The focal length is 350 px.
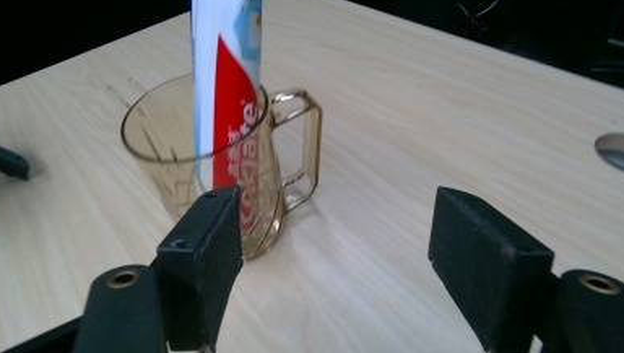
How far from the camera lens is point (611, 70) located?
60.71 inches

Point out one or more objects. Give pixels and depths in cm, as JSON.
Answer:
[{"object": "tube", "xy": [225, 78], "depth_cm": 17.0}, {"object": "cup", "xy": [171, 163], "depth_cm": 15.6}]

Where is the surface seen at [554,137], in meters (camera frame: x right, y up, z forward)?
(0.199, 0.032, 0.293)

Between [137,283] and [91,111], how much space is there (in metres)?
0.376

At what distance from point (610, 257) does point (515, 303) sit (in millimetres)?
209

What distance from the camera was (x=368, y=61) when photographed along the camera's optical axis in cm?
39.4

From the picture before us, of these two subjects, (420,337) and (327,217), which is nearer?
(420,337)

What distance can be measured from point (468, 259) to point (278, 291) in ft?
0.514

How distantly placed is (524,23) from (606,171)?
1.553 metres

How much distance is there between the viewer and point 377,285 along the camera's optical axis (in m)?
0.217

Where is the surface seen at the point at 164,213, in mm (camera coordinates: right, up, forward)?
(-113, -29, 266)

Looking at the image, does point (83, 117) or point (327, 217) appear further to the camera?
point (83, 117)

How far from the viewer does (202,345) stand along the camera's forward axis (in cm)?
7.2

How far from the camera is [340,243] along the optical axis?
0.784 ft

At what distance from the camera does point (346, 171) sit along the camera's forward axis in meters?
0.283

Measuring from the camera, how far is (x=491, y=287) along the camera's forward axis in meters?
0.073

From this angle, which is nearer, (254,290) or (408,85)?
(254,290)

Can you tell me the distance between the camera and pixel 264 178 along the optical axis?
0.625 ft
